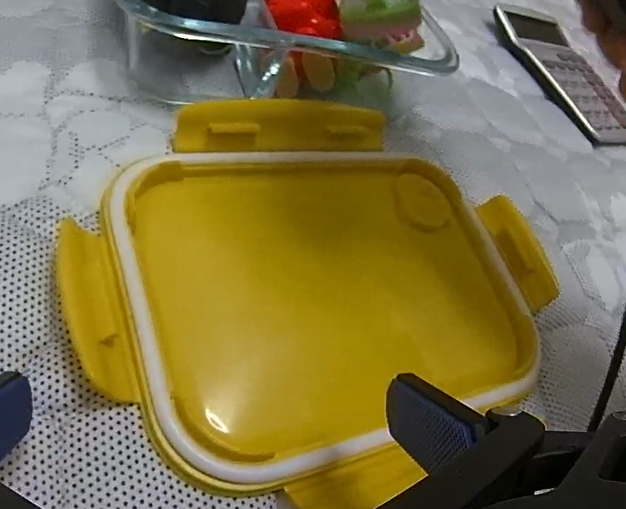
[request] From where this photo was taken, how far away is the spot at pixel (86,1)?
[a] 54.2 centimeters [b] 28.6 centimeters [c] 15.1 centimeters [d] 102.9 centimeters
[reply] [b]
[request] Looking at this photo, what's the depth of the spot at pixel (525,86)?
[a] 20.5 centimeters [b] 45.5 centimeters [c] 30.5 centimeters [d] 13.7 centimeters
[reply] [b]
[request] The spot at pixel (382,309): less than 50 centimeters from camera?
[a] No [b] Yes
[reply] [b]
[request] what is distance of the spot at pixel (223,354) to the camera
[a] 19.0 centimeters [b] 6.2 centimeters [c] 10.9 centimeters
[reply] [a]
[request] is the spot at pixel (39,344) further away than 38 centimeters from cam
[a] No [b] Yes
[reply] [a]
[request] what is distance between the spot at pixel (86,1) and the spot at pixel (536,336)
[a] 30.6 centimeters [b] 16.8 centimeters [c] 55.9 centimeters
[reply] [a]
